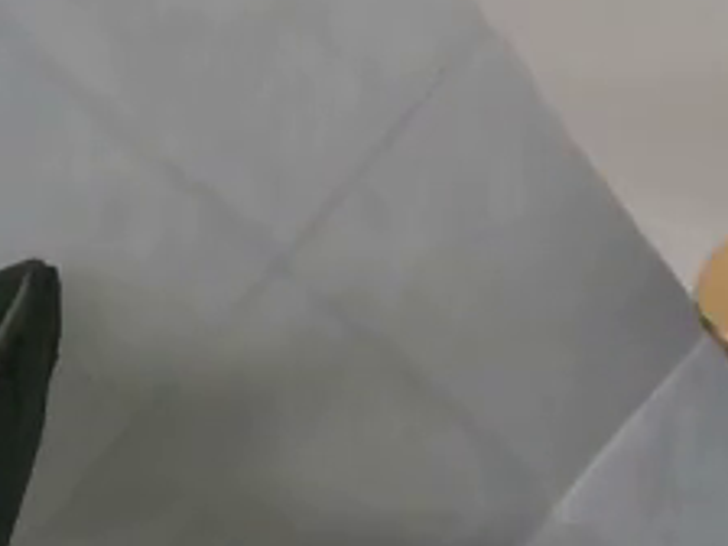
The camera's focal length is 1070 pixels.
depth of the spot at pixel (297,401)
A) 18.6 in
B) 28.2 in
B)
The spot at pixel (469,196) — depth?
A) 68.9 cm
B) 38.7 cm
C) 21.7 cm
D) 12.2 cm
A)
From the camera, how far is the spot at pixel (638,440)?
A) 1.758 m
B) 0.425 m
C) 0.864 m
C)
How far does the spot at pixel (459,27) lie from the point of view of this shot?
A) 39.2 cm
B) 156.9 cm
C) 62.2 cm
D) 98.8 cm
C)
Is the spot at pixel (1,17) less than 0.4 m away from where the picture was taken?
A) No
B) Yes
A)
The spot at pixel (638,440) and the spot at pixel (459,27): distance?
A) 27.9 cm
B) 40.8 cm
B)
